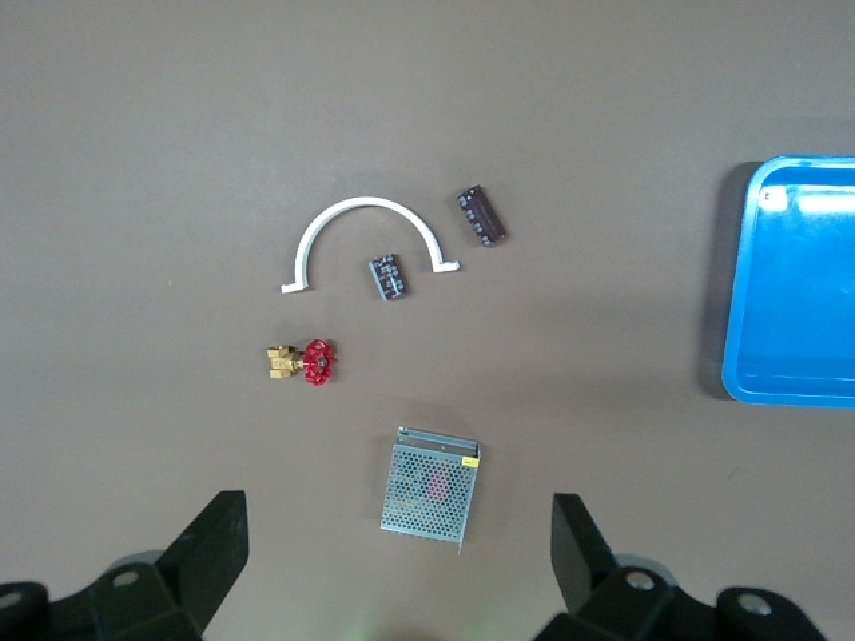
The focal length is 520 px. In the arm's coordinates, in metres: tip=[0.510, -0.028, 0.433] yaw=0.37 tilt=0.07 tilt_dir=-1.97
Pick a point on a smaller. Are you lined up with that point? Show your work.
Smaller: at (473, 200)
Where the gripper would land: (441, 327)
Gap right in the picture ≈ 0.037 m
Gap up in the picture ≈ 0.139 m
Picture right, in the arm's axes = (cos(yaw), sin(yaw)) = (cos(0.37), sin(0.37)) = (0.932, 0.362)
Picture up, in the arm's axes = (-sin(yaw), cos(yaw)) = (-0.362, 0.932)
Move = gap right × picture right + gap up × picture up = 0.037 × (0.932, 0.362) + 0.139 × (-0.362, 0.932) = (-0.016, 0.143) m
Target = tip + move = (0.510, -0.028) + (-0.016, 0.143) = (0.494, 0.115) m
Distance to move = √((-0.016)² + 0.143²) = 0.144 m
Lined up (within 0.02 m)? 0.144 ≥ 0.02, so no
